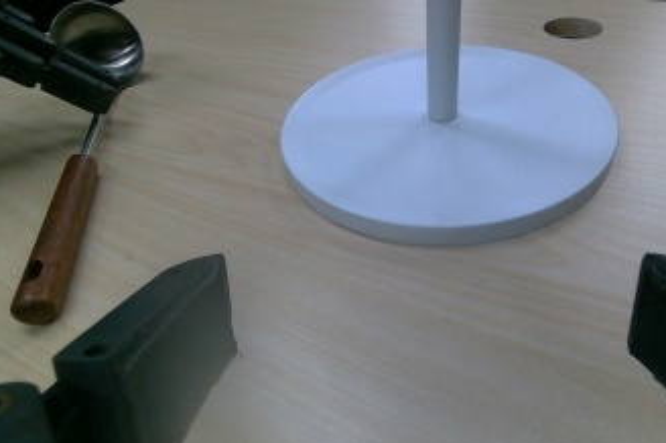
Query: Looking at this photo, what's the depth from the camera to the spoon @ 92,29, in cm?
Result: It's about 37.5 centimetres away.
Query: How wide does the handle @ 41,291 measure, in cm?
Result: Roughly 2.0 centimetres.
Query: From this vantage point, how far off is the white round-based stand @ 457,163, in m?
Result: Depth: 0.244 metres.
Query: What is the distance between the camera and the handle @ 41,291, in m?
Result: Depth: 0.201 metres.
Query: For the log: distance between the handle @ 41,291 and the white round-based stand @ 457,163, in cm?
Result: Approximately 21.3 centimetres.
